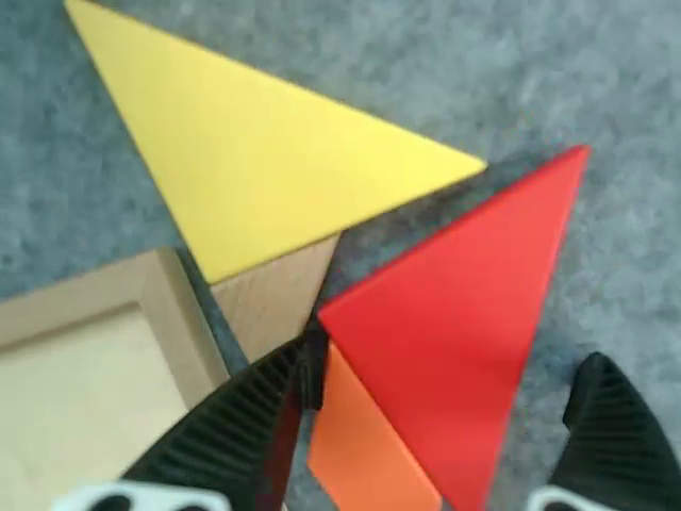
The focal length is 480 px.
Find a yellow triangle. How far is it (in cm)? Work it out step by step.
Pixel: (266, 160)
Opposite edges: (200, 266), (276, 78)
Span in pixels = sqrt((276 - 200)**2 + (266 - 78)**2) = 203 px
Physical span ~ 4.6 cm
Distance from the camera = focal length * physical span / span in pixels = 480 * 4.6 / 203 = 10.9 cm
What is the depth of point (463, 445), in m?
0.114
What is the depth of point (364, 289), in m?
0.109
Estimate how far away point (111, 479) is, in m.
0.137
